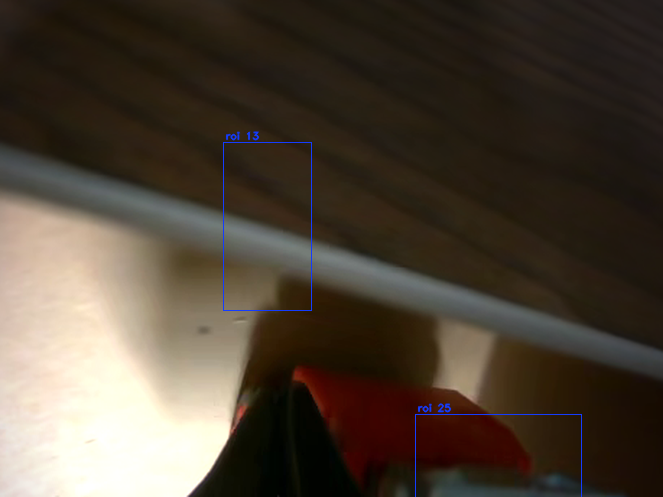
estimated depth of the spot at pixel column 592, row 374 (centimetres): 18
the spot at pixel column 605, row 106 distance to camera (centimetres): 18
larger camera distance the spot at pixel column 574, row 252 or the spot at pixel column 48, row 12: spot at pixel column 574, row 252
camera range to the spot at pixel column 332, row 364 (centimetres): 15
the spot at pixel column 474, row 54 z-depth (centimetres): 16
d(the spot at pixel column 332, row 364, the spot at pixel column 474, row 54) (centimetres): 11
